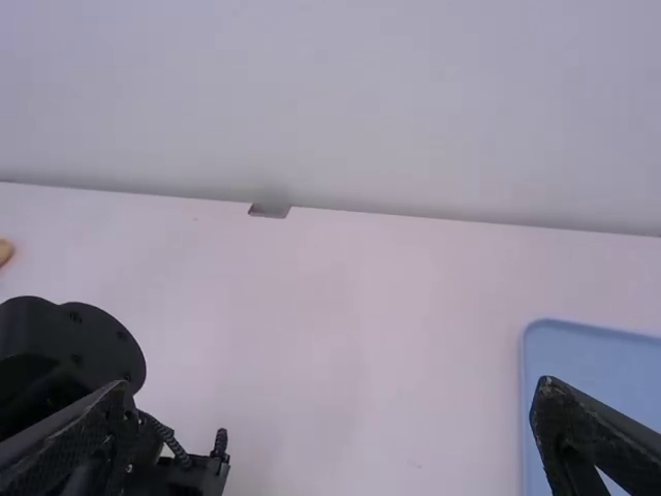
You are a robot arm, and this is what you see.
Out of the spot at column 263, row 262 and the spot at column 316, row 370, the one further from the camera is the spot at column 263, row 262.
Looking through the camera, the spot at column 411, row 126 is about 20.8 inches away.
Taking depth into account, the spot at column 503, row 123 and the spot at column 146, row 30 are 18.5 inches apart.
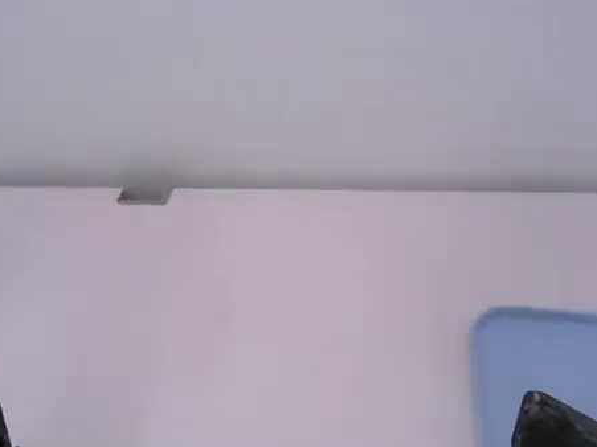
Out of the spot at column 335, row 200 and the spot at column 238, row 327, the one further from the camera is the spot at column 335, row 200.
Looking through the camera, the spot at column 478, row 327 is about 18.1 inches away.
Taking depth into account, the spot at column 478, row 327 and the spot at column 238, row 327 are 8.3 inches apart.
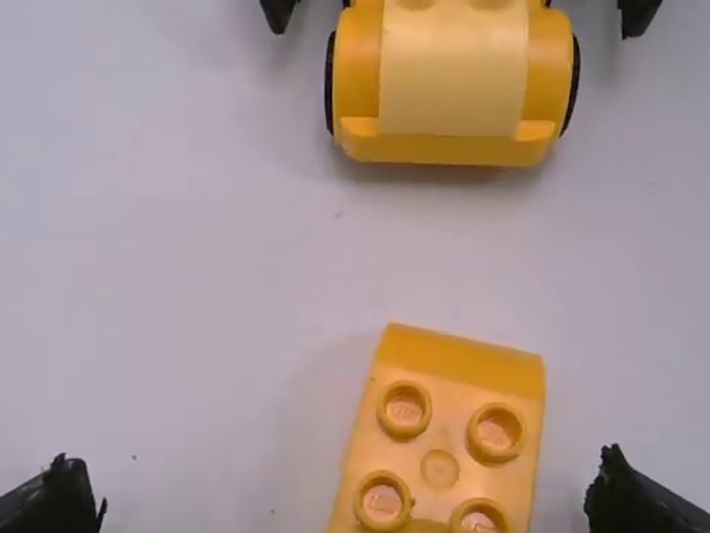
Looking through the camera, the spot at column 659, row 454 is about 4.4 inches away.
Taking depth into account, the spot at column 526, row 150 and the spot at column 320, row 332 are 2.5 inches apart.
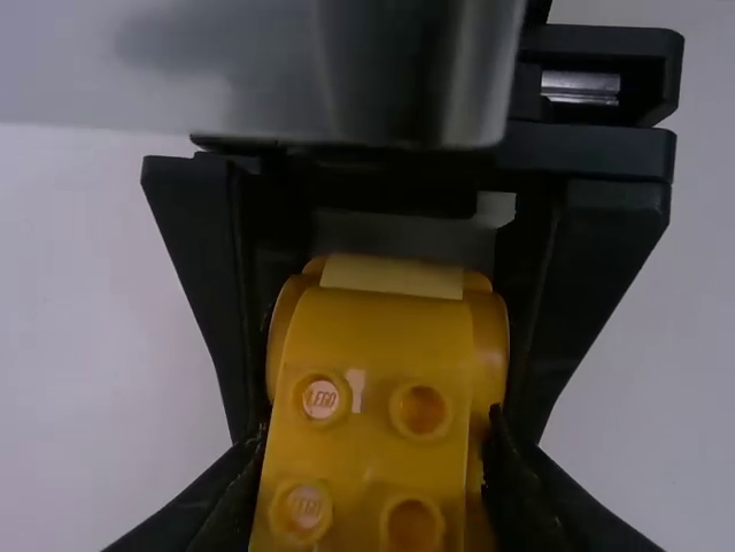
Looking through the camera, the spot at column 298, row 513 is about 2.9 inches away.
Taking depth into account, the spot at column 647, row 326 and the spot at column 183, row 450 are 5.5 inches apart.
